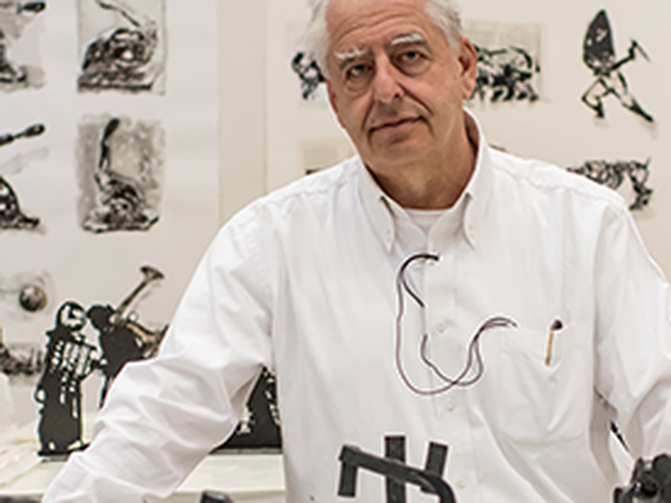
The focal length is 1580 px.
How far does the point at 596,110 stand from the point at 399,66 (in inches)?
72.2

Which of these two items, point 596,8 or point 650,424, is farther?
point 596,8

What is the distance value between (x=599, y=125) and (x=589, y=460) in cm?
182

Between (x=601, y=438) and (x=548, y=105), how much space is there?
175 cm

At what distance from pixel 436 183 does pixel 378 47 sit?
0.85 feet

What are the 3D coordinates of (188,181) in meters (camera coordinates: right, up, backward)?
(-0.40, 0.19, -4.31)

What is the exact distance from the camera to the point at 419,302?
260cm

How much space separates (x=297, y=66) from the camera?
4264mm

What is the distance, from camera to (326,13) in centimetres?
262

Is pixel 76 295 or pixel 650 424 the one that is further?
pixel 76 295

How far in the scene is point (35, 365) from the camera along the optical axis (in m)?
4.33

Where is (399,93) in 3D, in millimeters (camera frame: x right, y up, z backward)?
(102, 247, -2500)

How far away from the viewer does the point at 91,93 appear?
4.34 metres

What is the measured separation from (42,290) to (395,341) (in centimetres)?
196

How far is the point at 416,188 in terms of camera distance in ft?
8.58

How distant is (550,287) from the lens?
260 cm

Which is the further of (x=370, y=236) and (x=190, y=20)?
(x=190, y=20)

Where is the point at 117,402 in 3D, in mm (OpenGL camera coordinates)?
(-333, -231, -2409)

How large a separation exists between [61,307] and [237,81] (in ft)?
2.64

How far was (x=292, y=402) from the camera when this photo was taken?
261 centimetres

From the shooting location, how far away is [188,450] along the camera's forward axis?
2430mm
